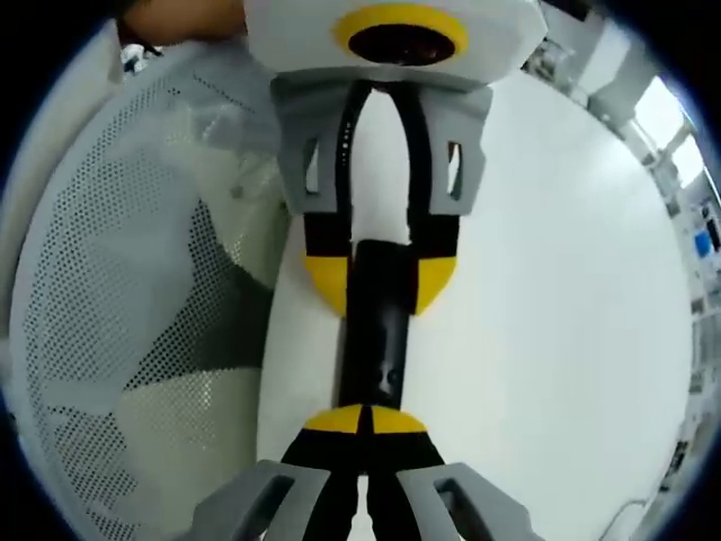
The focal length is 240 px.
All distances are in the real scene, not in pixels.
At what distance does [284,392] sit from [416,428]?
3.86 inches

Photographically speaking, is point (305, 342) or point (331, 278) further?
point (305, 342)

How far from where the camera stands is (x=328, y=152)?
0.289 feet

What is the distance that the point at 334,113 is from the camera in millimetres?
76

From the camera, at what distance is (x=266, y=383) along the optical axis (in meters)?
0.143

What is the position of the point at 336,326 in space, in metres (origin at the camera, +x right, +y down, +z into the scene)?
(-0.017, 0.024, 0.153)

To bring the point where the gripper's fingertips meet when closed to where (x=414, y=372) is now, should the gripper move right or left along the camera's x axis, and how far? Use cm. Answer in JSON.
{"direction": "right", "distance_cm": 2.3}

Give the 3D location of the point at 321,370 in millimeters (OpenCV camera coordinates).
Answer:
(-26, 53, 146)

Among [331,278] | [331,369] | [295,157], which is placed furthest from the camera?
[331,369]

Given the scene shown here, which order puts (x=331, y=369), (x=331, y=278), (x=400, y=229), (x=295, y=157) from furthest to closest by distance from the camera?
(x=400, y=229) → (x=331, y=369) → (x=331, y=278) → (x=295, y=157)

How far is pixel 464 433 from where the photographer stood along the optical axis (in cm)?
13.5

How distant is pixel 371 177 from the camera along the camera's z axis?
183mm

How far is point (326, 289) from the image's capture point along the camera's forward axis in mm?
131

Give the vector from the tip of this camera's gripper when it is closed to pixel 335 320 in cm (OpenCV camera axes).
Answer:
(-2.9, -3.4, 2.7)

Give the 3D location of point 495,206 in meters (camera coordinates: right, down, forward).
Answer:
(0.118, -0.073, 0.180)

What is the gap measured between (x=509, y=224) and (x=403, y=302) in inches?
4.99

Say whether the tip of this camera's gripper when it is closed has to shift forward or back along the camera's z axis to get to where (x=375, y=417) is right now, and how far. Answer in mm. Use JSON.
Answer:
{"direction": "back", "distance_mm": 39}

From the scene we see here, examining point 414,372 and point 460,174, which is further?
point 414,372

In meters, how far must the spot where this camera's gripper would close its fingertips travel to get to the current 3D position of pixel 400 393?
0.016

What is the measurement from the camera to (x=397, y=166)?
0.615 feet

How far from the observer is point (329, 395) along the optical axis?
14.2 centimetres

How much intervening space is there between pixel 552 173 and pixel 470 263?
201 millimetres

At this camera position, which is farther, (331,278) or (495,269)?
(495,269)

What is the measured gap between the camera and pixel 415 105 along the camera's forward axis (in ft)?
0.252

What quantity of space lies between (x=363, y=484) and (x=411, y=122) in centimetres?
21.5

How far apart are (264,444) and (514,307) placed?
212 millimetres

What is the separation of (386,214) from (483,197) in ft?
0.306
